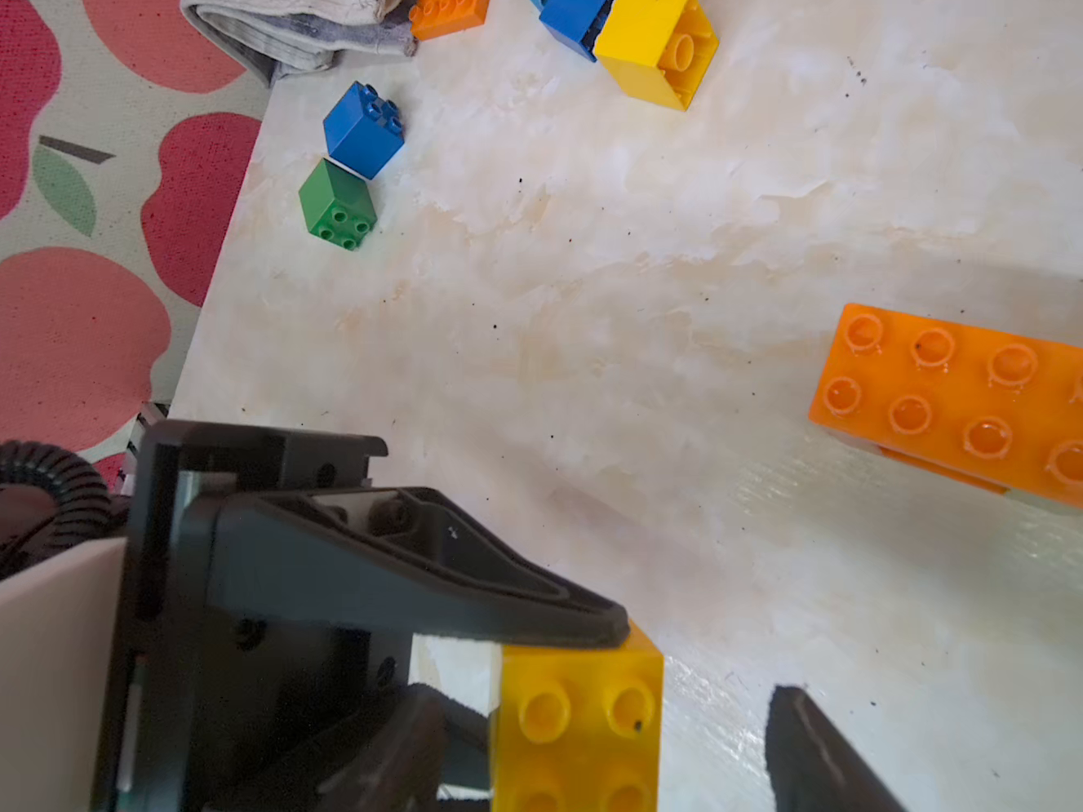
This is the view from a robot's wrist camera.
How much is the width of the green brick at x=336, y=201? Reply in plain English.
Around 0.057m across.
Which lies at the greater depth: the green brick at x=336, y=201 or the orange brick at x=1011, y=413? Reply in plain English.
The green brick is farther.
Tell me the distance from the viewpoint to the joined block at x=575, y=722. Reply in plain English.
0.102m or so.
